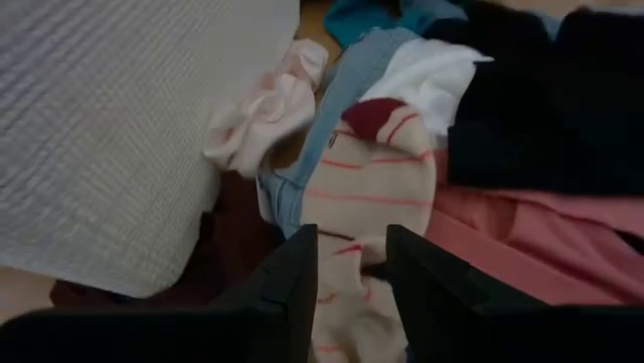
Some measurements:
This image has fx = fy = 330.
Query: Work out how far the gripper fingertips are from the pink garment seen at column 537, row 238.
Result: The Euclidean distance from the gripper fingertips to the pink garment seen at column 537, row 238 is 7.3 cm.
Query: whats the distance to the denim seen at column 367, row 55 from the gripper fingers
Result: The denim seen at column 367, row 55 lies roughly 18.4 cm from the fingertips.
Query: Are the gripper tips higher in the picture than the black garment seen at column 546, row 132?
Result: No.
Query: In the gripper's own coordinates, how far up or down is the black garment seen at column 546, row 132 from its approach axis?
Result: In end-effector coordinates, the vertical delta from the gripper's pointing axis to the black garment seen at column 546, row 132 is 2.8 cm up.
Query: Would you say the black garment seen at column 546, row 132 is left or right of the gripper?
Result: The lateral correction needed for the black garment seen at column 546, row 132 is to the right.
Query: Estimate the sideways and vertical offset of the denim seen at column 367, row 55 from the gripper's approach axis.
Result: To center the denim seen at column 367, row 55 on the tool axis, the gripper moves 2.2 cm right and 6.3 cm up.
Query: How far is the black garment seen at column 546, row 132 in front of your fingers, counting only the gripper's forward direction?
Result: In the pointing direction, the distance still to close between the jaws and the black garment seen at column 546, row 132 is 4.8 cm.
